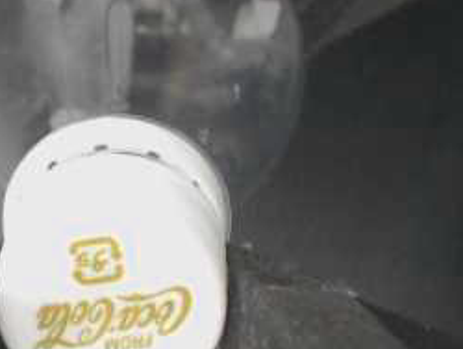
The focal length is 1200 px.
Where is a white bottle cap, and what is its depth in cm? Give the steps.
Position in the image: (117, 206)
Edges: (0, 254), (224, 265)
Apparent size = √((224 − 0)² + (265 − 254)²) = 224 px
True size ≈ 2.7 cm
Depth = focal length × true size / apparent size = 1200 × 2.7 / 224 = 14.5 cm
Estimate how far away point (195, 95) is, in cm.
20.7
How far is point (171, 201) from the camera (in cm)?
14.2
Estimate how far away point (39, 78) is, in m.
0.200
